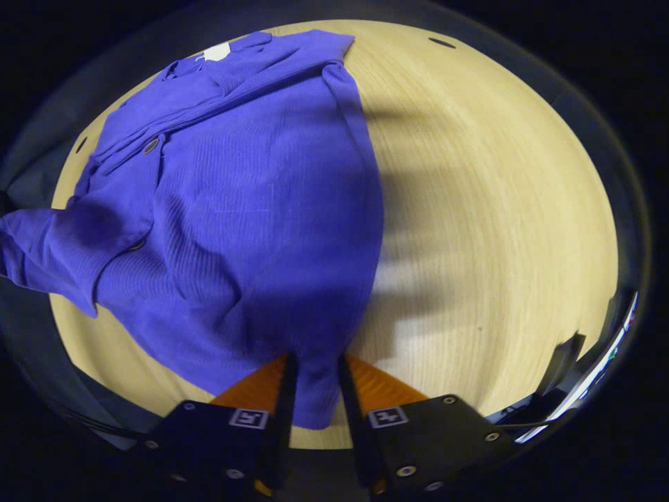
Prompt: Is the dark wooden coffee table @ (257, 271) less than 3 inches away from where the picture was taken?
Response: not in frame

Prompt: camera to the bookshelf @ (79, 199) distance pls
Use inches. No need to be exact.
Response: no bookshelf in view

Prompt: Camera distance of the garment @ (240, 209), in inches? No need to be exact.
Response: 5 inches

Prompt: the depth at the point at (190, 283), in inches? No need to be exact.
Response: 5 inches

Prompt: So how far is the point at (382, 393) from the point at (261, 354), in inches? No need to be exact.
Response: 3 inches

